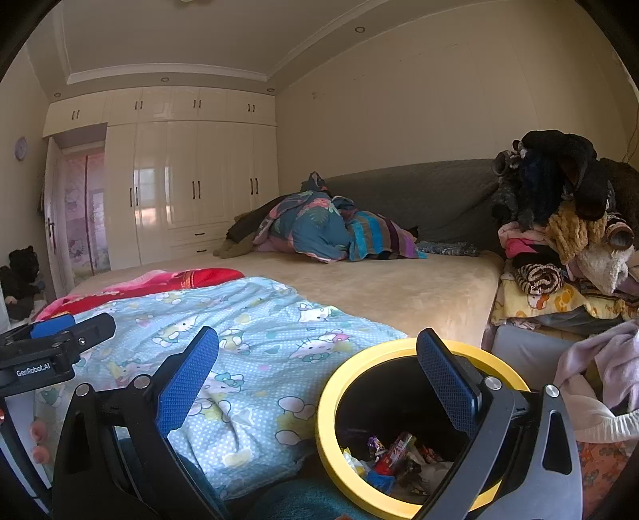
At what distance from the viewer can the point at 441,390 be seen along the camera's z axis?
0.085 metres

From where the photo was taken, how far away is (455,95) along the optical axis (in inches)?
53.60

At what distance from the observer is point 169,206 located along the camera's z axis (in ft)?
8.121

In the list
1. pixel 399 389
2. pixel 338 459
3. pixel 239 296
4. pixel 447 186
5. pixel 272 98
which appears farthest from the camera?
pixel 272 98

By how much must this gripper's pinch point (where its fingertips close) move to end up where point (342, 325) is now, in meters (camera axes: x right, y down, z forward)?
(0.050, 0.093, 0.370)

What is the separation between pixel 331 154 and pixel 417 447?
2691 millimetres

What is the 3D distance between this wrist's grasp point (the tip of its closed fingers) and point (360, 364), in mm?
203

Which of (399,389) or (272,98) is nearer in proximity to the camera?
(399,389)

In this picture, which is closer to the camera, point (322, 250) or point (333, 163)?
point (322, 250)

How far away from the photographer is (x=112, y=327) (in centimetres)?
12.9

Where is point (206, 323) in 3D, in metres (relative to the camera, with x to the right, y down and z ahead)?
(-0.261, 0.142, 0.524)

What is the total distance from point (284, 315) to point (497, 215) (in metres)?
0.918

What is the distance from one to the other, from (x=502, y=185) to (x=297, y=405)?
1.177m

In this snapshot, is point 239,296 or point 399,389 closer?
point 399,389

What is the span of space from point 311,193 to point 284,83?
2407 millimetres

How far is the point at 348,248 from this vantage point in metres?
1.322

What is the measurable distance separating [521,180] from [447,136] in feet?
3.328

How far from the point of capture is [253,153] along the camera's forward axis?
121.78 inches

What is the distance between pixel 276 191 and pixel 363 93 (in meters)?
1.868

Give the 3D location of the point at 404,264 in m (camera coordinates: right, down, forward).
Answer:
(0.404, 0.010, 1.097)

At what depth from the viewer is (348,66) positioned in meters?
2.042

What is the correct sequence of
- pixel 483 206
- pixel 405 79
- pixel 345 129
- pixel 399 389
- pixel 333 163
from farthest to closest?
pixel 333 163 > pixel 345 129 > pixel 405 79 > pixel 483 206 > pixel 399 389

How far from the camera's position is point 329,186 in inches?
93.45

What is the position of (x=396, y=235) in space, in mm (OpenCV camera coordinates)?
(419, -146, 1253)

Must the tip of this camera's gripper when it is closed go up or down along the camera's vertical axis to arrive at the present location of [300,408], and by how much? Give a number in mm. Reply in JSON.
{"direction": "down", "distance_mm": 155}

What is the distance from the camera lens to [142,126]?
2044 mm

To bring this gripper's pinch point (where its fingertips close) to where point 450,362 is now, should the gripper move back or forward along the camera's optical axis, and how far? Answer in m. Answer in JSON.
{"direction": "back", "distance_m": 0.045}
